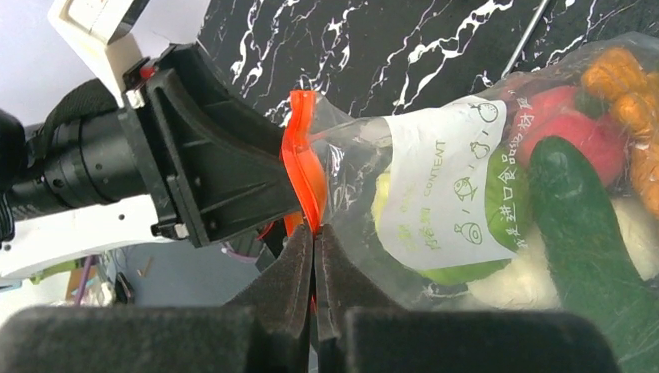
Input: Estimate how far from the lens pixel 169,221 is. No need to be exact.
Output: About 25 centimetres
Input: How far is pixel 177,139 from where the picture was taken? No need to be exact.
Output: About 22 centimetres
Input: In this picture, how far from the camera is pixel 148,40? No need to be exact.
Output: About 66 centimetres
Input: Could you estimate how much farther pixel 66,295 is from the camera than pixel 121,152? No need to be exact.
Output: About 102 centimetres
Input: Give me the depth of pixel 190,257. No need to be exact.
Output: About 70 centimetres
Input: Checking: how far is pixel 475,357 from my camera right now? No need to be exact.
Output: About 3 centimetres
